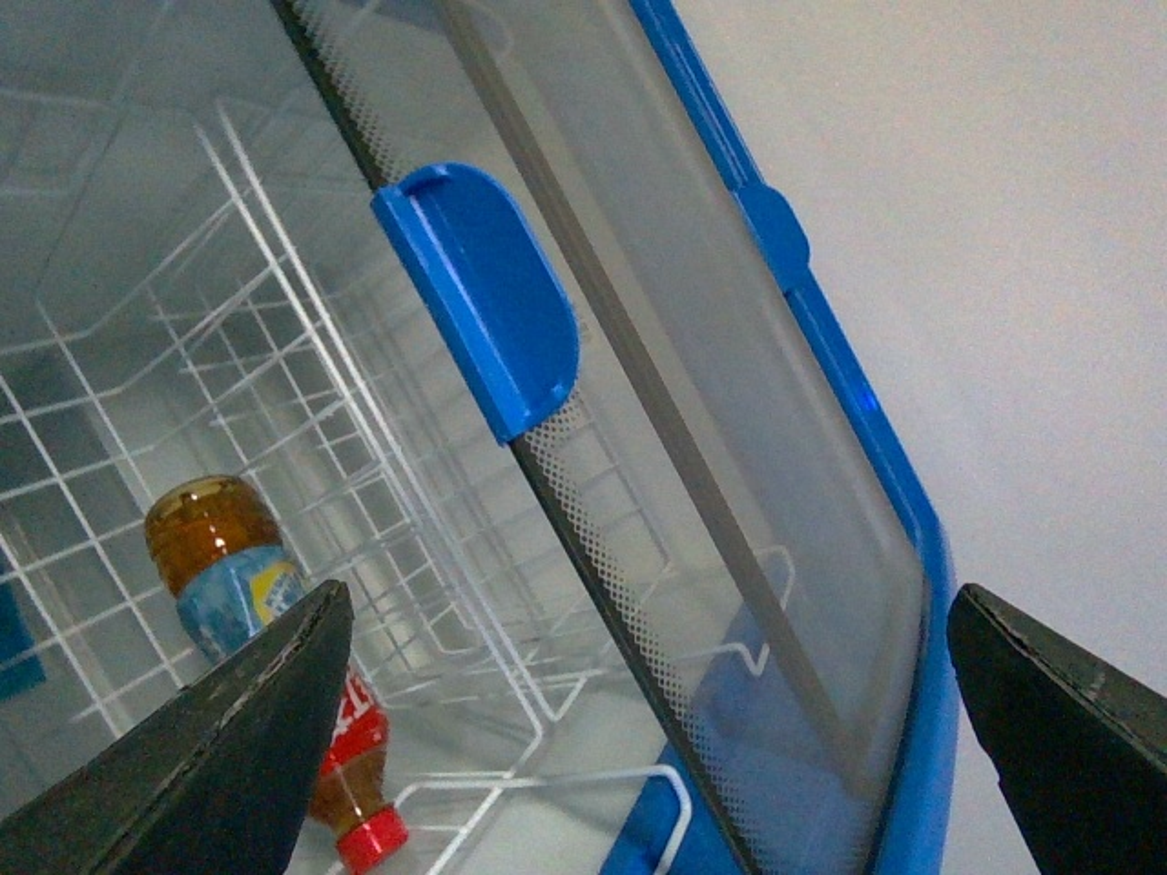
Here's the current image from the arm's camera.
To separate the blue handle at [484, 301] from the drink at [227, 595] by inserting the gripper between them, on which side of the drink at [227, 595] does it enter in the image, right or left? Right
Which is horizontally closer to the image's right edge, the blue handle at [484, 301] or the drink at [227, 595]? The blue handle
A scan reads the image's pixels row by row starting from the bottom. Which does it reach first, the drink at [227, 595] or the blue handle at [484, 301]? The drink
